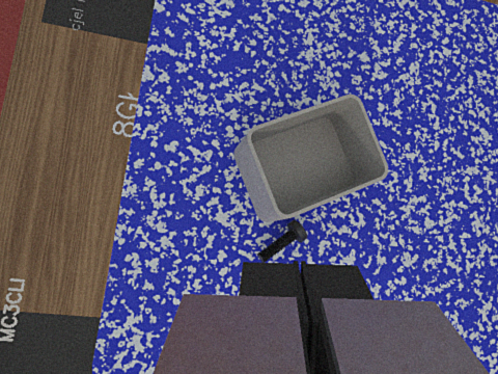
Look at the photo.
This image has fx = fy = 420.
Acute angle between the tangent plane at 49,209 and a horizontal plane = 0°
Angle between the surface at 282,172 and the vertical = 90°
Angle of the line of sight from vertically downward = 14°
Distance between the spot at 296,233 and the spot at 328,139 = 9.0 cm
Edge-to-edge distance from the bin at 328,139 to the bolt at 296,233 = 0.5 cm
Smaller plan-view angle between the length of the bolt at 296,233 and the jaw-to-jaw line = 37°
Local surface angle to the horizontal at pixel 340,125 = 90°
